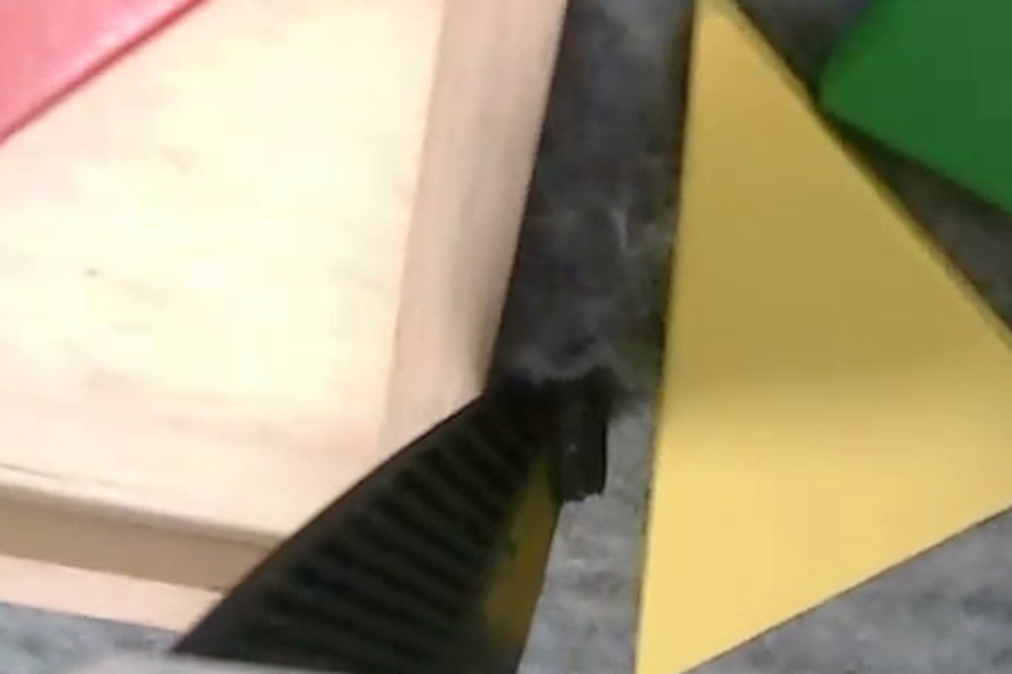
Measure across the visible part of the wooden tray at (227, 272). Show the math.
Real size ≈ 4.8 cm
Opposite edges: (65, 100), (523, 197)
Size in the image = √((523 − 65)² + (197 − 100)²) = 468 px
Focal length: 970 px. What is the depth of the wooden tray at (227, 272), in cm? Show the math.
Depth = focal length × real size ÷ size in the image = 970 × 4.8 ÷ 468 = 9.9 cm
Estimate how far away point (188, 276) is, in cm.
11.1
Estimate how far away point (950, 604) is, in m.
0.13
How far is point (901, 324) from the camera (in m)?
0.10
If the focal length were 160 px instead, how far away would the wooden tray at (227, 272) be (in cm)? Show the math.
Depth = focal length × real size ÷ size in the image = 160 × 4.8 ÷ 468 = 1.6 cm
